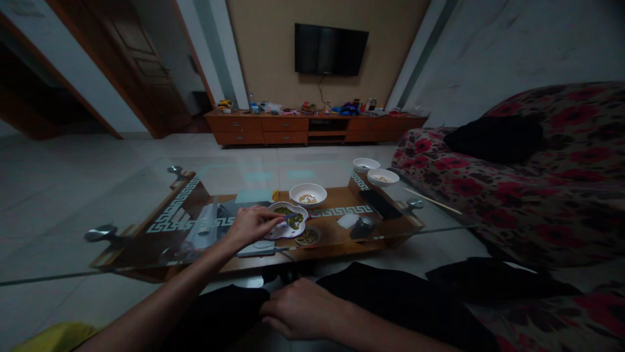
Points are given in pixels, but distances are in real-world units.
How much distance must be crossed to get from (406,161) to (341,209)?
108.7 centimetres

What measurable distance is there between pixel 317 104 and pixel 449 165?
1643 mm

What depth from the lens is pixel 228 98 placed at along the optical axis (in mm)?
1693

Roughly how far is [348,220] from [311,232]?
0.229m

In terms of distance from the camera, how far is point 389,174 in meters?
0.621

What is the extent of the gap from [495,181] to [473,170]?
0.363 ft

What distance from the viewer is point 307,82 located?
1.811 meters

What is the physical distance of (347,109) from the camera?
179.2cm

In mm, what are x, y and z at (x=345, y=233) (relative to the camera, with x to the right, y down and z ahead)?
(175, 363, 738)

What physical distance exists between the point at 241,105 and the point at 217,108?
293 millimetres

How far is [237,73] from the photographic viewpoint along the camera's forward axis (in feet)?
5.186

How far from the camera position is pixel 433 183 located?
3.401ft

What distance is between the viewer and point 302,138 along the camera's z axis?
1.924 metres

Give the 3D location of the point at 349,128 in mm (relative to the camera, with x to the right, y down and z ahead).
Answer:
(506, -823, 1968)

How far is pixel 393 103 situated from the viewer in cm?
217.2

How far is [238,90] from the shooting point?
168.0cm

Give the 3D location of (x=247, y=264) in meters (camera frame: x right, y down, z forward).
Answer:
(-0.262, 0.486, 0.634)
